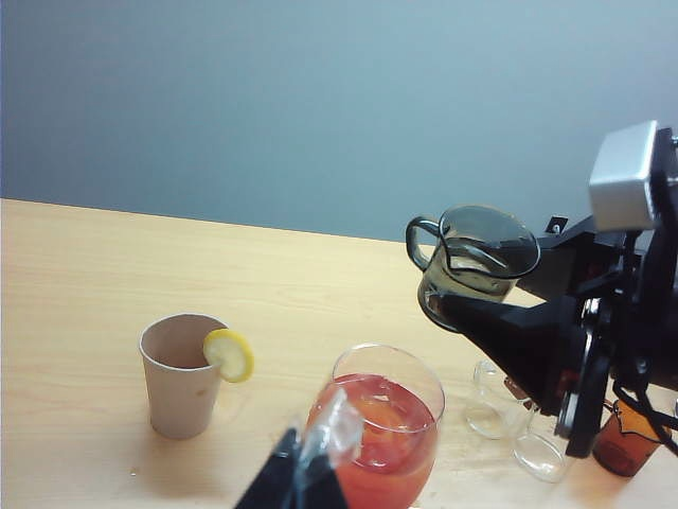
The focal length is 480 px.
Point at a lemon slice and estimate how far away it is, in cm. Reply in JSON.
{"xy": [227, 350], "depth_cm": 39.4}
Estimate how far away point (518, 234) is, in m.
0.293
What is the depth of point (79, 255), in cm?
63.7
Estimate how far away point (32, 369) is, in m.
0.464
